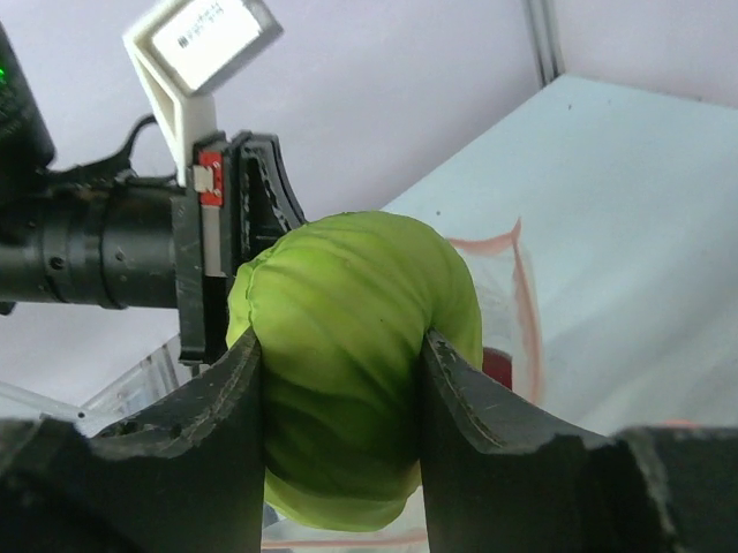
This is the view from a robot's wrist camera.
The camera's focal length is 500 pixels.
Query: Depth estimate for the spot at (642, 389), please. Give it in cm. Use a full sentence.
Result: Relative to the camera, the spot at (642, 389) sits at a depth of 43.0 cm.
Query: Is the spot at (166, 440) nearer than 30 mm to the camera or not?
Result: no
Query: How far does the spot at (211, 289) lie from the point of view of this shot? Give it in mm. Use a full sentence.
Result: In this image, the depth of the spot at (211, 289) is roughly 199 mm.
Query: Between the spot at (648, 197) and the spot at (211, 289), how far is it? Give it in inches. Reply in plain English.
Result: Straight-line distance, the spot at (211, 289) to the spot at (648, 197): 21.1 in.
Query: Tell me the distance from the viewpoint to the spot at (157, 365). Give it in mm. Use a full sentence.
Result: Relative to the camera, the spot at (157, 365) sits at a depth of 723 mm.
